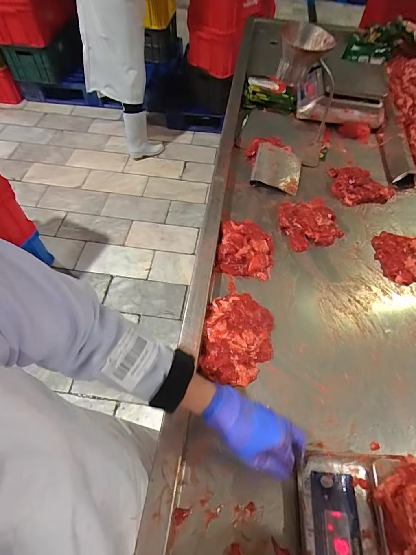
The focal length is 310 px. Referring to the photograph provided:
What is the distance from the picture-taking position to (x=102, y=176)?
7.017 ft

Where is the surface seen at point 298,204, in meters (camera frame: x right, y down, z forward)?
(0.228, -0.185, 0.794)

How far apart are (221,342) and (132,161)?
6.516 feet

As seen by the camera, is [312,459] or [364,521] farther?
[312,459]

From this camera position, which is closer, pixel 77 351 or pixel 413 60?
pixel 77 351

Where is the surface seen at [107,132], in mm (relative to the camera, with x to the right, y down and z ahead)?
(-762, -1098, 2375)

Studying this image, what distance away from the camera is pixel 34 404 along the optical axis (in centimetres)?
21.6

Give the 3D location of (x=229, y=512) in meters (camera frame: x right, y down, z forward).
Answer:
(0.032, 0.347, 0.464)

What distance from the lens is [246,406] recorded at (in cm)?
42.4

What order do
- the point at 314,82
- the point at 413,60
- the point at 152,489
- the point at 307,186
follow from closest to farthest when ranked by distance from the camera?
1. the point at 152,489
2. the point at 307,186
3. the point at 314,82
4. the point at 413,60

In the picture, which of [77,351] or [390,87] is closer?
[77,351]

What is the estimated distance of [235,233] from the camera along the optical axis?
70.9 cm

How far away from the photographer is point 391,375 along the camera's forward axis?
606 mm

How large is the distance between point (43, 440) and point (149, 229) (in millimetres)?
1654

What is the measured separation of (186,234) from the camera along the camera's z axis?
178.2cm

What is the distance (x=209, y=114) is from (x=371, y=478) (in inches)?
97.36

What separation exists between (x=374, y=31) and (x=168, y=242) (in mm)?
1292

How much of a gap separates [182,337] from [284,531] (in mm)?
327

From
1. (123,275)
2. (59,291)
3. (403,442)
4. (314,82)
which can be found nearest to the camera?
(59,291)

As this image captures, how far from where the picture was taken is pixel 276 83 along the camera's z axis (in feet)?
3.81

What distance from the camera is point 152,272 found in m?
1.69

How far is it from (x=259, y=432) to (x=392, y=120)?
41.58 inches

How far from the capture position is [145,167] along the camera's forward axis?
7.219 ft
